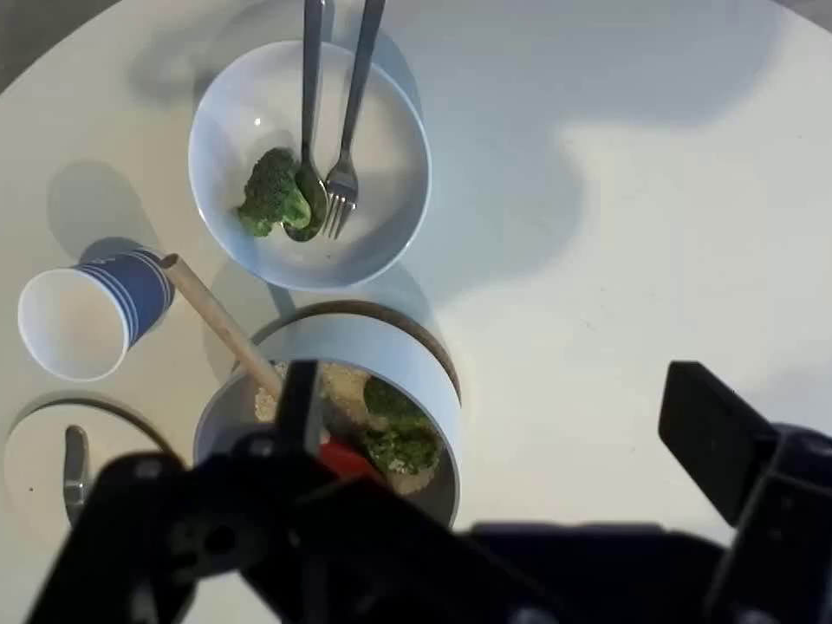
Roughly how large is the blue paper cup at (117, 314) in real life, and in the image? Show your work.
Real size ~ 11.5 cm
Edge pixels: (22, 337), (172, 301)
Size in pixels = sqrt((172 - 22)**2 + (337 - 301)**2) = 154 px
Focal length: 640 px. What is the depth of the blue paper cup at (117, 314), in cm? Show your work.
Depth = focal length * real size / size in pixels = 640 * 11.5 / 154 = 47.8 cm
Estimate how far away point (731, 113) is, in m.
0.45
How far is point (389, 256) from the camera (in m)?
0.48
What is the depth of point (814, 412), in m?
0.51
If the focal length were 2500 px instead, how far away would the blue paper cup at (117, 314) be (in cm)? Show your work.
Depth = focal length * real size / size in pixels = 2500 * 11.5 / 154 = 186.7 cm
